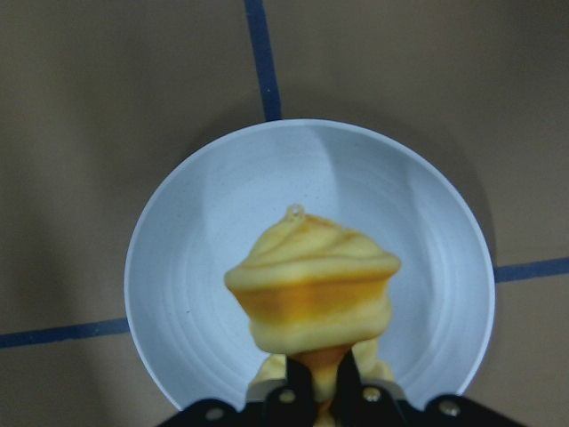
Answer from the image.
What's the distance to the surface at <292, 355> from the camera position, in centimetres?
around 13.7 cm
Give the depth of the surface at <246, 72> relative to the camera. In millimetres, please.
around 225 mm
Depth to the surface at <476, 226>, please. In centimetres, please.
around 20.4 cm
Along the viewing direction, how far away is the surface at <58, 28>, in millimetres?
around 227 mm
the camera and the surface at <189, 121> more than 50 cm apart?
nope
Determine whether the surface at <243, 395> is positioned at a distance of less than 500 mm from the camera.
yep
